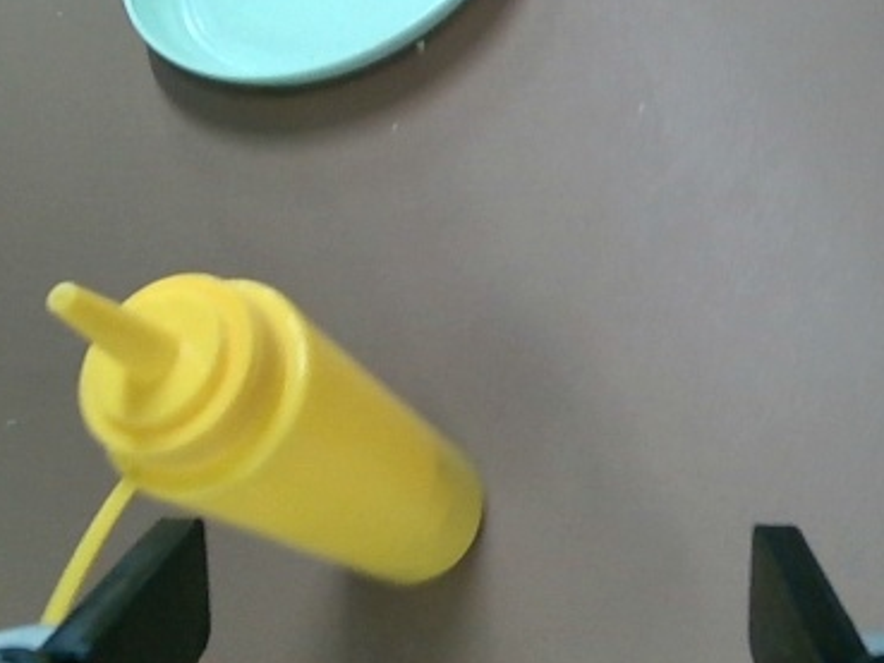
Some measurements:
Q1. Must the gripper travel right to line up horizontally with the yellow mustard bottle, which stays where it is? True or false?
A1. False

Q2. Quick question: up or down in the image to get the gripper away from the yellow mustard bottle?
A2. Down

